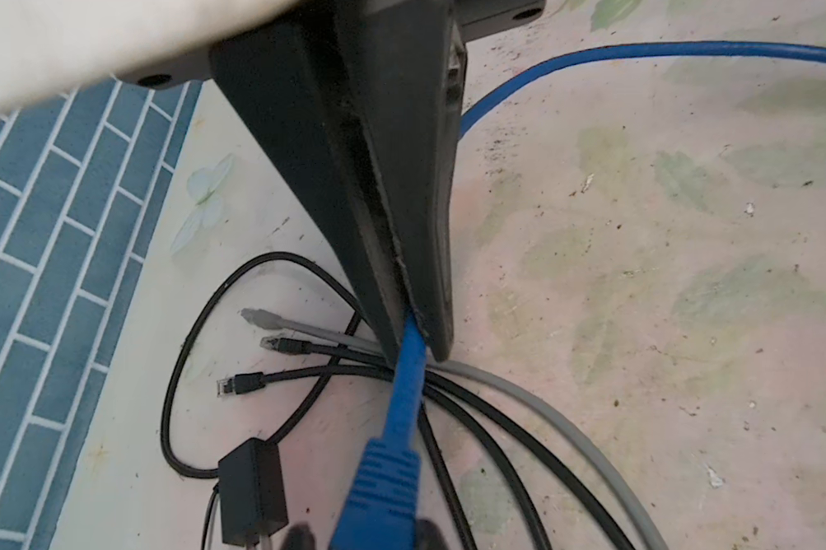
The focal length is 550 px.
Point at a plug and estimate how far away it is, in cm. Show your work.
Location: (250, 469)
Endpoints: (220, 504), (285, 500)
Apparent span = sqrt((285 - 220)**2 + (504 - 500)**2) = 65 px
Actual span ~ 4.1 cm
Distance = focal length * actual span / apparent span = 550 * 4.1 / 65 = 34.7 cm
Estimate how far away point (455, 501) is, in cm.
27.4
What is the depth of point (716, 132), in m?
0.282
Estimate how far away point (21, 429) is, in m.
0.525
